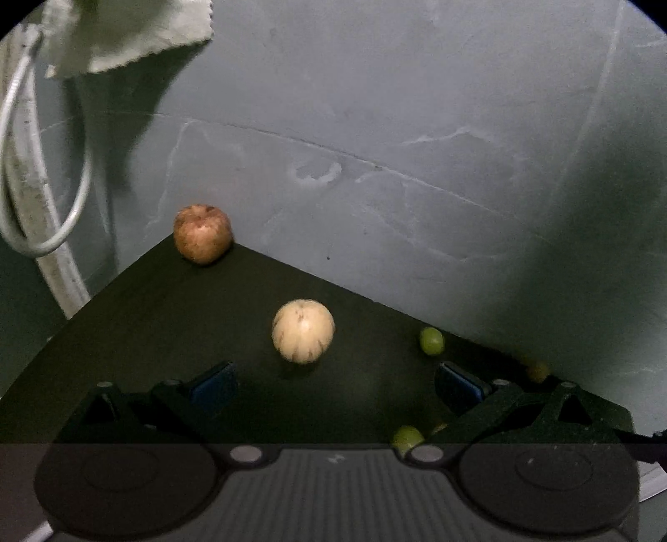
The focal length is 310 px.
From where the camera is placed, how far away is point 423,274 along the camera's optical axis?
0.290 meters

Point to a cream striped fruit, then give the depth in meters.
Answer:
(302, 331), 0.230 meters

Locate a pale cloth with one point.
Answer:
(124,33)

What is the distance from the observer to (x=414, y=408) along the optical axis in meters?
0.244

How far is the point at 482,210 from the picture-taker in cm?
23.1

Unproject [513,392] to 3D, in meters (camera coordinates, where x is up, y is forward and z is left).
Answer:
(-0.036, 0.090, -0.061)

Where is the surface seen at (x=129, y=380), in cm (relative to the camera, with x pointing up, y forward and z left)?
(-7.5, 20.3, 16.9)

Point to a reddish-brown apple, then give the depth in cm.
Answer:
(202, 239), 28.0 cm

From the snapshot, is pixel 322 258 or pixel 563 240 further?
pixel 322 258

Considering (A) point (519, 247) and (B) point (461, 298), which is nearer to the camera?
(A) point (519, 247)

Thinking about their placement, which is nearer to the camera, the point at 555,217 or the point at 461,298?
the point at 555,217

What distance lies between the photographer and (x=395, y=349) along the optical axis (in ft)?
0.942

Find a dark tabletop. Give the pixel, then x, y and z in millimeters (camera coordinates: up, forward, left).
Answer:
(175, 316), at (-27, 259, 150)

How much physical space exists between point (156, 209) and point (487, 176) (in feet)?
1.325

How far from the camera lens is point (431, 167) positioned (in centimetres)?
22.6

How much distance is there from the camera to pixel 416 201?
248 millimetres

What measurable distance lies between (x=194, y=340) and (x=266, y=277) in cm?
10.6

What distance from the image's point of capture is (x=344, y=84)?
20.6cm

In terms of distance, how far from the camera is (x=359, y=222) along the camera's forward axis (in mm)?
281

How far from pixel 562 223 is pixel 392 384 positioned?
20.5 centimetres

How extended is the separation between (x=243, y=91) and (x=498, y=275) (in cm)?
29.1
